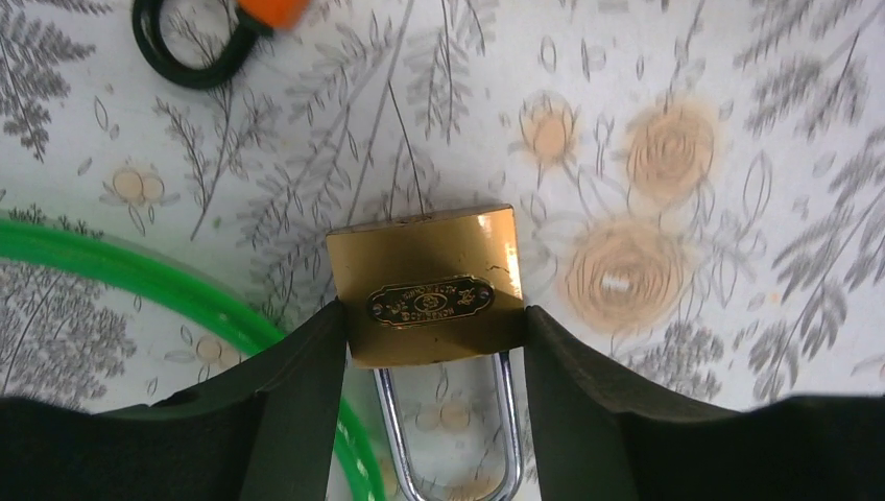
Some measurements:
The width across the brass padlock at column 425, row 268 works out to 54mm.
